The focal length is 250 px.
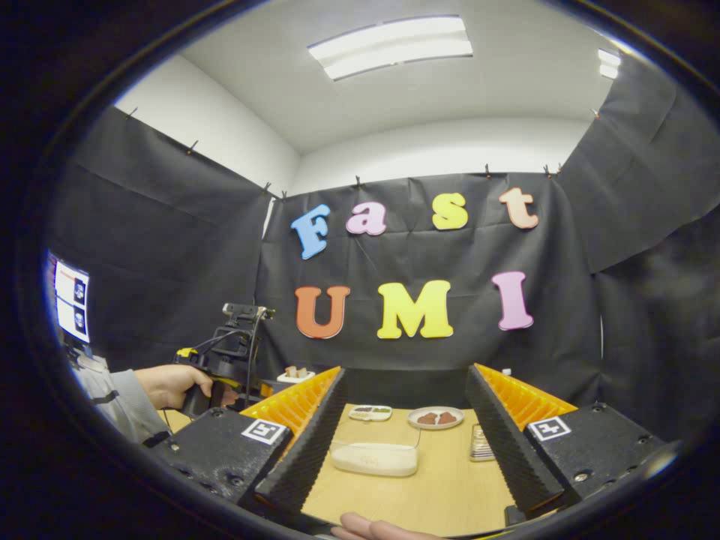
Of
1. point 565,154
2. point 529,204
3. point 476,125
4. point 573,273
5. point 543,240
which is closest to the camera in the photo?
point 573,273

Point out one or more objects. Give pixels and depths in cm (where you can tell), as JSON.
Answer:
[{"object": "small tray", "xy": [370, 413], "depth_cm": 79.3}, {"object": "rice container", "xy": [376, 458]}]

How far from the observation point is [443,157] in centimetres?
198.6

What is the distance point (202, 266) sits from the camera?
1192mm

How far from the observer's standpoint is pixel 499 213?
117.0 cm

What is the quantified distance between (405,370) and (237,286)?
100.0cm

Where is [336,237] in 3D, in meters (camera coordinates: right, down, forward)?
(-0.144, -0.218, 1.414)

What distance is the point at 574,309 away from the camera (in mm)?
783

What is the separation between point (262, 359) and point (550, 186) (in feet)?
7.027

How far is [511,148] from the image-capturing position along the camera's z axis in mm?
1764

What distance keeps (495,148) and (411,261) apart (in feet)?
5.877

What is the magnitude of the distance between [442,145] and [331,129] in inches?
57.32

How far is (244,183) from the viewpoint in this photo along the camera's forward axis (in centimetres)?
139.4

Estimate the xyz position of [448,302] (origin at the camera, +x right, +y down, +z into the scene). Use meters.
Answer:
(0.417, 0.178, 1.082)

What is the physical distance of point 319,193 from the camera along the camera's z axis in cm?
159.9

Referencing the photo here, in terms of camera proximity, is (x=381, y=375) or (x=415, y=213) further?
(x=415, y=213)

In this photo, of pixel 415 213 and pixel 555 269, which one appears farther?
pixel 415 213

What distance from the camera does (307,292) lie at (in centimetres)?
130.2
